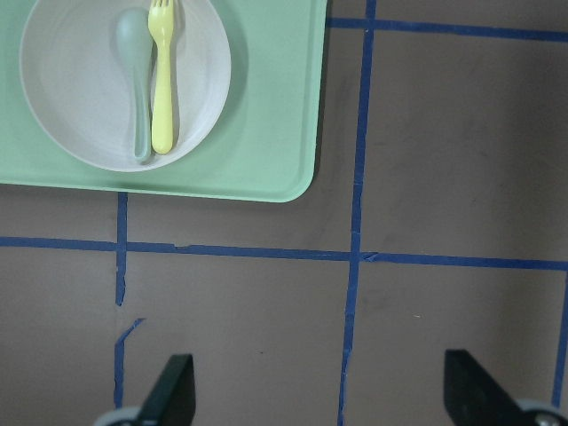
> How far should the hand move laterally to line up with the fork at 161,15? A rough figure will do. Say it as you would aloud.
Left one hundred thirty-two millimetres.
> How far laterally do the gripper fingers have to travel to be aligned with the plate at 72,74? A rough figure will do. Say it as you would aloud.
Left two hundred twenty-seven millimetres.
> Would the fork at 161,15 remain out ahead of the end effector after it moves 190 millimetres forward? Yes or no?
Yes.
